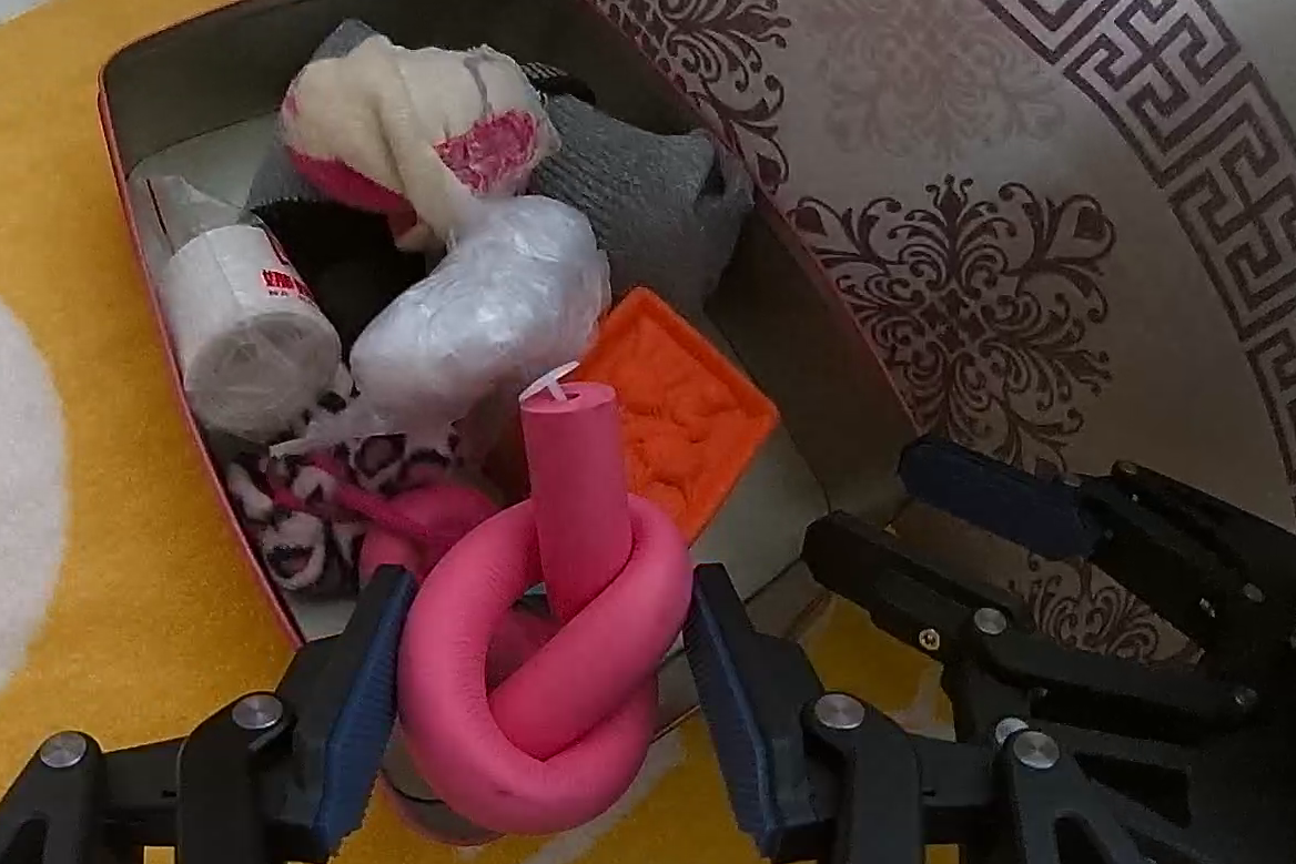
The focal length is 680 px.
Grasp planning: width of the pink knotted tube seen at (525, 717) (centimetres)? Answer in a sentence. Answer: A gripper closing on the pink knotted tube seen at (525, 717) needs an opening of about 4.1 cm.
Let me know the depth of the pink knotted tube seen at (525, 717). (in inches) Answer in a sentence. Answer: Looking through the camera, the pink knotted tube seen at (525, 717) is about 3.8 in away.
